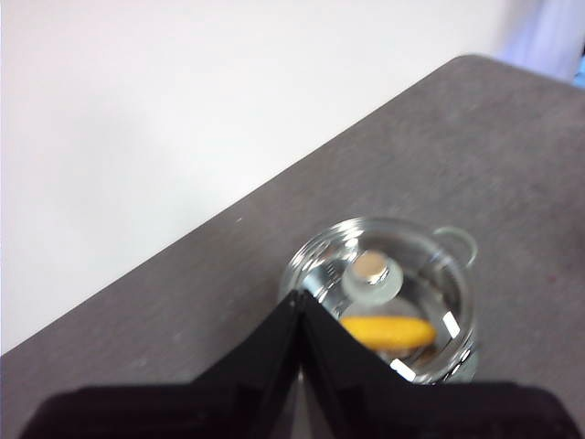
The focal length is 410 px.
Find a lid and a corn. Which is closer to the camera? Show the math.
Lid: pixel (384, 279), depth ≈ 47.8 cm
Corn: pixel (388, 332), depth ≈ 53.9 cm
Comparison: 47.8 < 53.9
Closer: lid
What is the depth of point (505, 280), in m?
0.65
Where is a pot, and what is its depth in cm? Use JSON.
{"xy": [464, 306], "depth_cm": 49.2}
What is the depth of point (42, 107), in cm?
57.7
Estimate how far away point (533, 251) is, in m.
0.67
